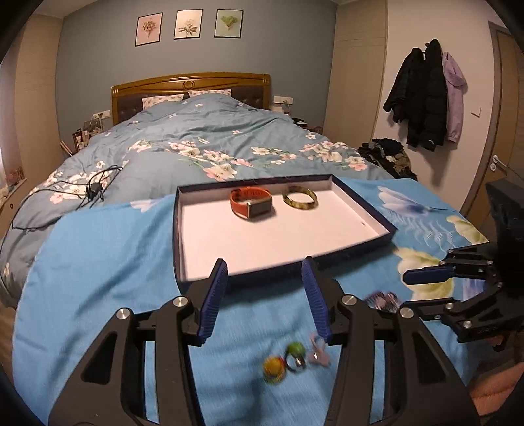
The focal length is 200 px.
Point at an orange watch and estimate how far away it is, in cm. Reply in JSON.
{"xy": [251, 203], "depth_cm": 28.4}
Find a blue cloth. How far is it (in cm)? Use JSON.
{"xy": [98, 249], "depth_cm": 20.3}
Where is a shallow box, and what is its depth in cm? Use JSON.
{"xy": [360, 210], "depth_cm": 32.6}
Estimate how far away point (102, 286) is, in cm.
15.8
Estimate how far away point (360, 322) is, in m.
0.061
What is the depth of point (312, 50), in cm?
186.8
